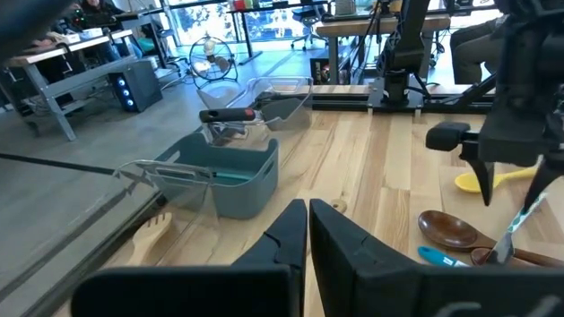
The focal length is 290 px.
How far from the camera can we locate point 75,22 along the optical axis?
11.164 ft

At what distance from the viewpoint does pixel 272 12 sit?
447.1 centimetres

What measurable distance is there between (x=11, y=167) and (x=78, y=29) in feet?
5.827

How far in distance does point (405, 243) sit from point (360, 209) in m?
0.083

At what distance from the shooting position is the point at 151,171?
1.516 ft

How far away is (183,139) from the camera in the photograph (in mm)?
549

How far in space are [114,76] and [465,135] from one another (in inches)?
152.28

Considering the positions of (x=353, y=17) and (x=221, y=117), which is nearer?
(x=221, y=117)

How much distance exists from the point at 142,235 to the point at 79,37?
3.622 m

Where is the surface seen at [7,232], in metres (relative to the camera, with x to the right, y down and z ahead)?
(-1.830, 0.494, 1.917)

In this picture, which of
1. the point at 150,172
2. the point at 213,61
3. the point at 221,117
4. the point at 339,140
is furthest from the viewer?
the point at 213,61

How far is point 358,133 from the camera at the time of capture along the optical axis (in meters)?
0.646

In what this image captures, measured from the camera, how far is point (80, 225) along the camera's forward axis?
1.526 ft

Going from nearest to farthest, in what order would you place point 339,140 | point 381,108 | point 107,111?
point 339,140 < point 381,108 < point 107,111

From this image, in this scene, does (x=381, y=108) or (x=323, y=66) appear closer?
(x=381, y=108)

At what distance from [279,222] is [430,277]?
0.168ft

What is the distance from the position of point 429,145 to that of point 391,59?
32.5 cm

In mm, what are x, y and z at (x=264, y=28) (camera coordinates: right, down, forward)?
(-282, -2058, 4590)

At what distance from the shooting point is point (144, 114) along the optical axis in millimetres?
3476

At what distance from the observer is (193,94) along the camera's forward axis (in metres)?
3.881

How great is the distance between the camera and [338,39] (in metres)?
1.956

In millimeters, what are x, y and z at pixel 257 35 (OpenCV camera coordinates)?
(-387, -1976, 4664)

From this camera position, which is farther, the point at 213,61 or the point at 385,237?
the point at 213,61
